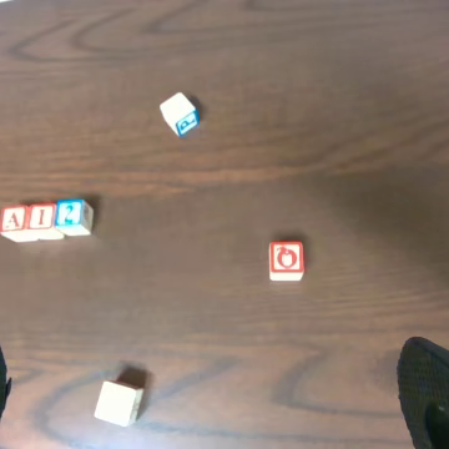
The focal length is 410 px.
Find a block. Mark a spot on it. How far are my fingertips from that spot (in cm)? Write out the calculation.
Where the fingertips would meet: at (195, 371), depth ~ 9.5 cm
Block: at (178, 111), depth ~ 45.1 cm
Forward = object depth - fingertip depth = 45.1 - 9.5 = 35.6 cm
Right of the fingertips ~ -1.9 cm
Down from the fingertips ~ -15.9 cm
Total distance = sqrt(forward**2 + right**2 + down**2) = sqrt(35.6**2 + (-1.9)**2 + (-15.9)**2) = 39.0 cm
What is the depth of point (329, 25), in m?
0.494
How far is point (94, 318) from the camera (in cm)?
41.6
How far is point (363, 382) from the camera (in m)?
0.358
